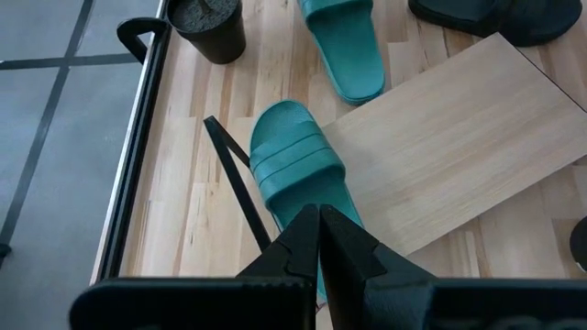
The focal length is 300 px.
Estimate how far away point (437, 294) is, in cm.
3.6
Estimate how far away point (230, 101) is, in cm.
50.7
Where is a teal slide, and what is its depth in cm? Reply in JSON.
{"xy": [296, 163], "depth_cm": 33.3}
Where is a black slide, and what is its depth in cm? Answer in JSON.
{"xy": [530, 21], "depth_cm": 43.5}
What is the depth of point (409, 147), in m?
0.39
